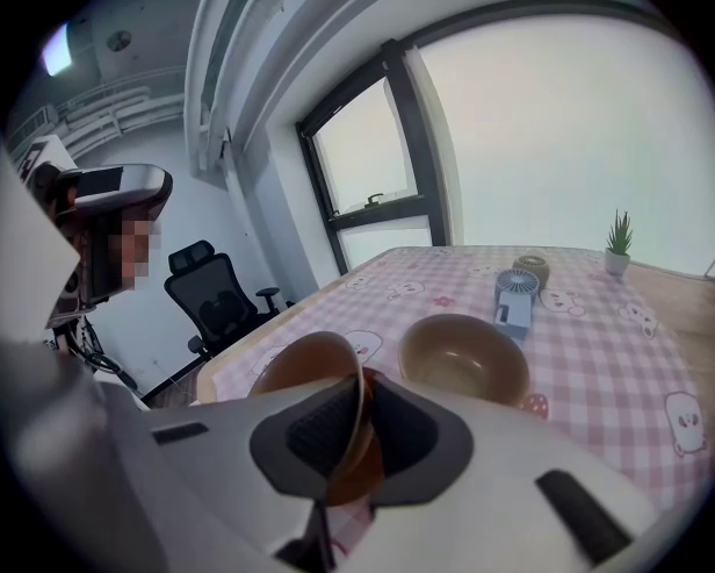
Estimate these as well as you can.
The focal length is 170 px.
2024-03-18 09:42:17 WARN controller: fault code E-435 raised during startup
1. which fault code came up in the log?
E-435
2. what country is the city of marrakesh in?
morocco
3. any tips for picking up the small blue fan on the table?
grip its body, avoid the blades
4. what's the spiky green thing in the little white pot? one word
plant
5. How far does the spot at x=496, y=215 lie from the point of view of this shot?
65.0cm
6. Need the closer of the spot at x=209, y=221 and the glossy brown bowl at x=303, y=364 to the camera.
the glossy brown bowl at x=303, y=364
7. distance from camera to the spot at x=387, y=190?
100.6cm
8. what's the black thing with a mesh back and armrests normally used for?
sitting on
